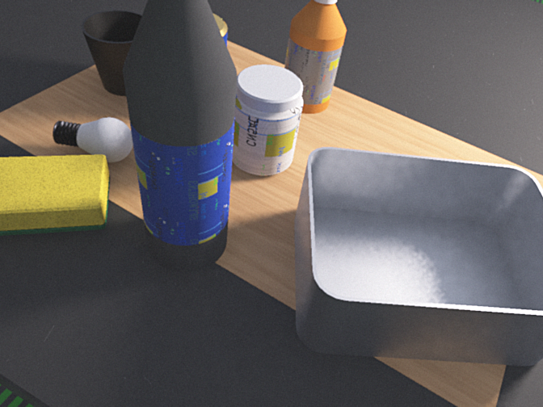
What is the direct line distance between the jar seen at x=266, y=119 and the bulb seen at x=96, y=137 in centimeters? I'd say 17.6 cm.
Point x=300, y=48 from the bin seen at x=433, y=258, distance in centimeters? My estimate is 29.1 cm.
The sponge seen at x=38, y=195 is it farther from camera than point x=300, y=48? No.
Of point x=401, y=349 and the jar seen at x=266, y=119, which one is farther from the camera? That would be the jar seen at x=266, y=119.
How far back from the lens is the bin seen at x=433, y=258 in centimeters? It's about 46.3 cm away.
